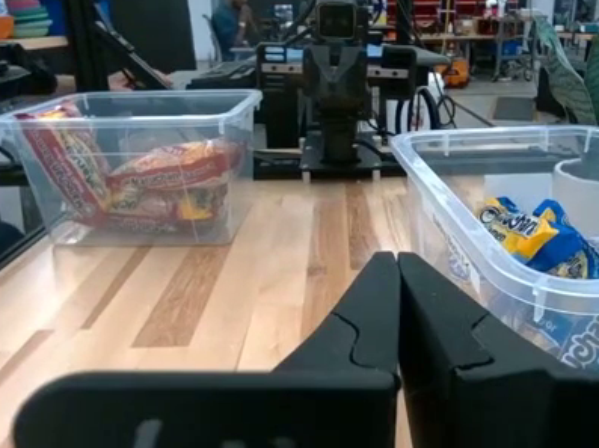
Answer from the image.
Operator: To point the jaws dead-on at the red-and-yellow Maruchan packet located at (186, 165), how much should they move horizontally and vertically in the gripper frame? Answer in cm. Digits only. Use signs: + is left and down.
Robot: 17.6, 9.5
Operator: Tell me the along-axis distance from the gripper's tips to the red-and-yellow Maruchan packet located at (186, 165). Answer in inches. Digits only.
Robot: 15.3
